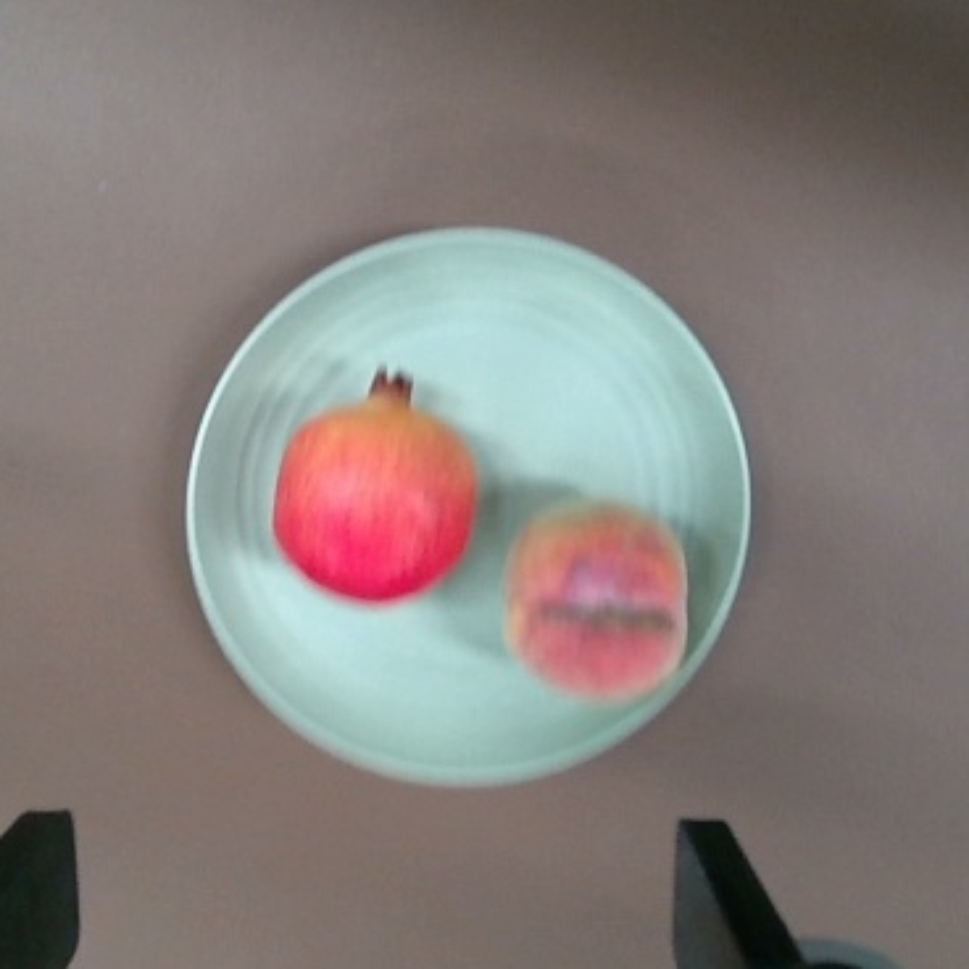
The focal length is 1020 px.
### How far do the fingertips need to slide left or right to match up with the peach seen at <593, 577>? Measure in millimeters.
65 millimeters right

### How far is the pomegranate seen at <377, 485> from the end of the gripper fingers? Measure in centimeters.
20.3 centimeters

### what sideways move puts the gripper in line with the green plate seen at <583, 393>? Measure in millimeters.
68 millimeters right

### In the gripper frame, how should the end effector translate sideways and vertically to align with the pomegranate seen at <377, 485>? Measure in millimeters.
13 millimeters left / 31 millimeters up

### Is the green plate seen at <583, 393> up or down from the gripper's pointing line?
up

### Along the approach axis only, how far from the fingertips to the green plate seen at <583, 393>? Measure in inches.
10.5 inches

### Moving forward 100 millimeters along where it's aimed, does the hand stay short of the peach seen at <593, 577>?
yes

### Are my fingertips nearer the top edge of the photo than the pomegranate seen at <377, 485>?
no

